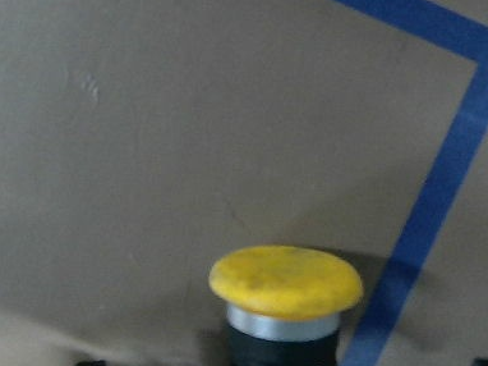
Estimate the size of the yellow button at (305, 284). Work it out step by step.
Physical size ~ 3.8 cm
Endpoints: (209, 274), (362, 291)
Size in pixels = sqrt((362 - 209)**2 + (291 - 274)**2) = 154 px
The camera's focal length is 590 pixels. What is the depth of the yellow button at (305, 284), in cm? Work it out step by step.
Distance = focal length * physical size / size in pixels = 590 * 3.8 / 154 = 14.6 cm
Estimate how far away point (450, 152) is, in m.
0.166
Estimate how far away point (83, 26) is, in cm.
16.1
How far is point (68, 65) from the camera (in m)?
0.162
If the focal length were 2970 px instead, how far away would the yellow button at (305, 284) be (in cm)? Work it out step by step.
Distance = focal length * physical size / size in pixels = 2970 * 3.8 / 154 = 73.3 cm
